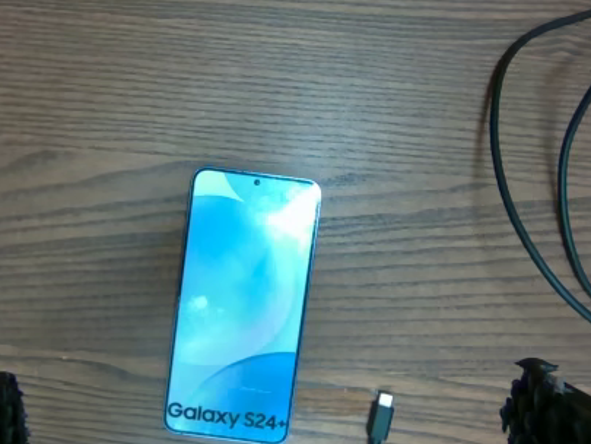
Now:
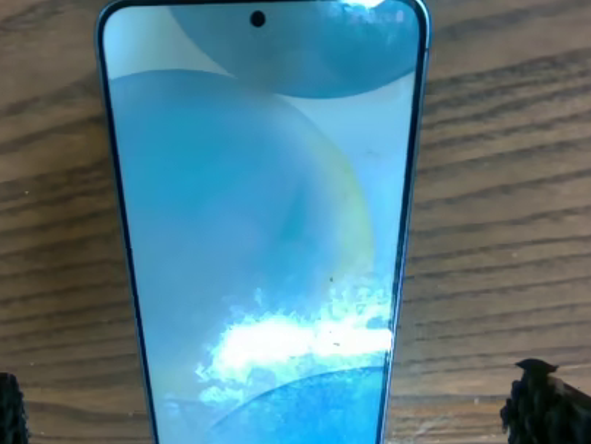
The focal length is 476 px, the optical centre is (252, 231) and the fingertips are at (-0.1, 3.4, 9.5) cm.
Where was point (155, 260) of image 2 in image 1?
[194, 283]
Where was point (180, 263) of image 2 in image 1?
[205, 283]
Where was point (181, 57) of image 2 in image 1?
[225, 192]
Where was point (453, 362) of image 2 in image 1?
[333, 363]
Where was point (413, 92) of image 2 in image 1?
[314, 221]
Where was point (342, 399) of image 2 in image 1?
[273, 372]
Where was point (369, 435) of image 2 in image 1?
[286, 400]
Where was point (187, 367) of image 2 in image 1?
[195, 343]
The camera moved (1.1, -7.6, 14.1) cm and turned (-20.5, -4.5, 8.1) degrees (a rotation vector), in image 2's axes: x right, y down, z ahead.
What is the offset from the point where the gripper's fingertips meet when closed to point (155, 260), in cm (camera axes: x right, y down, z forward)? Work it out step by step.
Same point in image 1: (194, 283)
Lens distortion: small
Corrected for the turn = (194, 283) rotated by (20.5, 4.5, -8.1) degrees = (227, 116)
Parallax in y = 116 - 260 = -144 px
Pixels from centre = 116 - 231 = -115 px
Depth = (focal length * move down - pixels from centre * move ahead) / parallax = (476 * (-7.6) - (-115) * 14.1) / (-144) = (-3617.6 - (-1621.5)) / (-144) = -1996.1 / (-144) = 13.9 cm
Right of the camera = (x - centre x) * depth / focal length = (155 - 252) * 13.9 / 476 = -2.8 cm
Down from the camera = (y - centre y) * depth / focal length = (260 - 231) * 13.9 / 476 = 0.8 cm
From the fingertips = (right, down, depth) - fingertips = (-2.8, 0.8, 13.9) - (-0.1, 3.4, 9.5) = (-2.7, -2.6, 4.4) cm
Between the fingers? no
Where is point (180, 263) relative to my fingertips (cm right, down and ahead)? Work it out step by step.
Same point in image 1: (205, 283)
Lens distortion: small
Corrected for the turn = (205, 283) rotated by (20.5, 4.5, -8.1) degrees = (238, 114)
Parallax in y = 114 - 263 = -149 px
Pixels from centre = 114 - 231 = -117 px
Depth = (focal length * move down - pixels from centre * move ahead) / parallax = (476 * (-7.6) - (-117) * 14.1) / (-149) = (-3617.6 - (-1649.7)) / (-149) = -1967.9 / (-149) = 13.2 cm
Right of the camera = (x - centre x) * depth / focal length = (180 - 252) * 13.2 / 476 = -2.0 cm
Down from the camera = (y - centre y) * depth / focal length = (263 - 231) * 13.2 / 476 = 0.9 cm
From the fingertips = (right, down, depth) - fingertips = (-2.0, 0.9, 13.2) - (-0.1, 3.4, 9.5) = (-1.9, -2.5, 3.7) cm
Between the fingers? no
